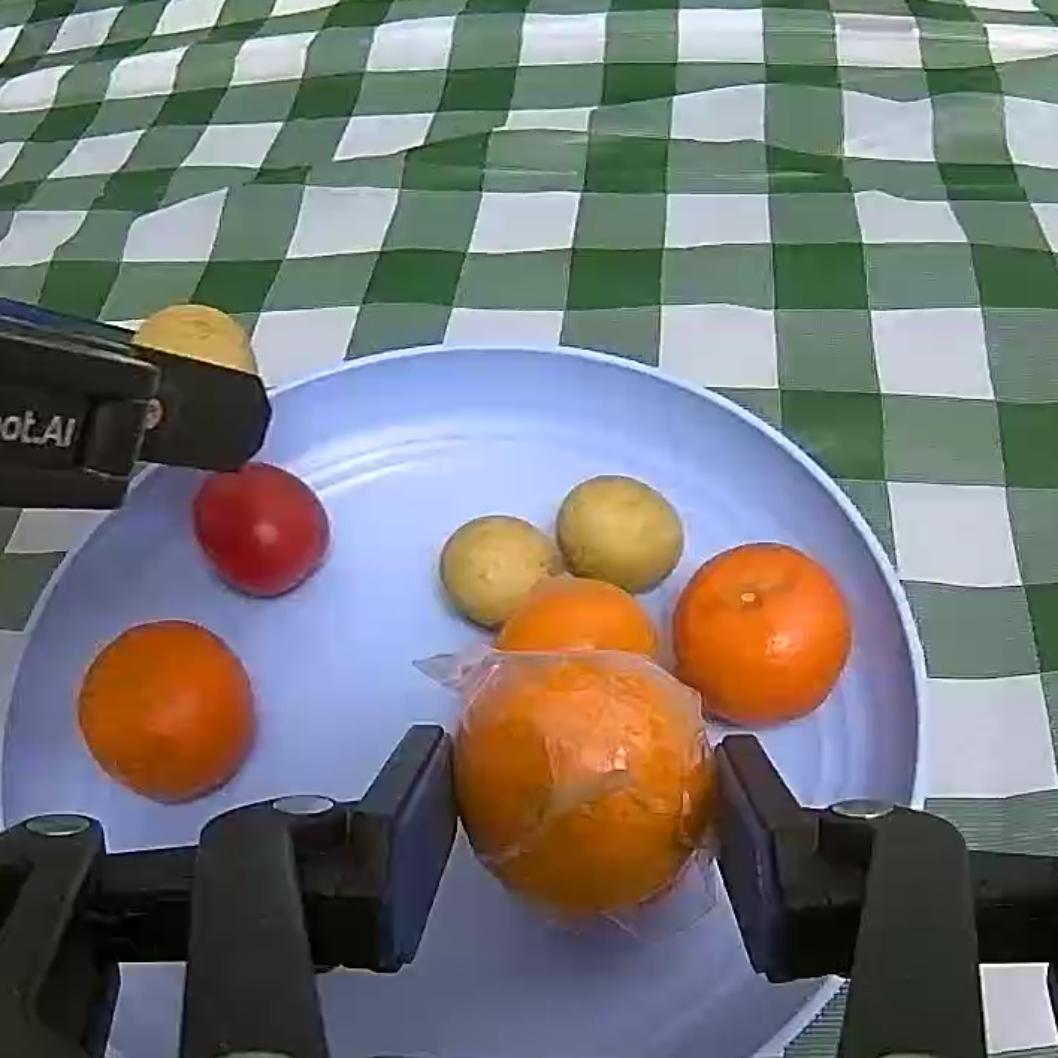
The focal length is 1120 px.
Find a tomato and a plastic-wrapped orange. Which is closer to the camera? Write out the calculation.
Tomato: pixel (259, 514), depth ≈ 25.3 cm
Plastic-wrapped orange: pixel (582, 758), depth ≈ 12.5 cm
Comparison: 12.5 < 25.3
Answer: plastic-wrapped orange
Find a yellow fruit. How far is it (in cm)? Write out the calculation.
Pixel: (614, 528)
Endpoints: (561, 511), (681, 551)
Size in pixels = √((681 − 561)² + (551 − 511)²) = 126 px
Physical size ≈ 2.9 cm
Depth = focal length × physical size ÷ size in pixels = 1120 × 2.9 ÷ 126 = 25.8 cm
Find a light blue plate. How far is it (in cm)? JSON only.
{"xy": [408, 441], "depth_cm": 28.5}
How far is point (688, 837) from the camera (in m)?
0.127
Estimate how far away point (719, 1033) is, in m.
0.187
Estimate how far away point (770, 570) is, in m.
0.227
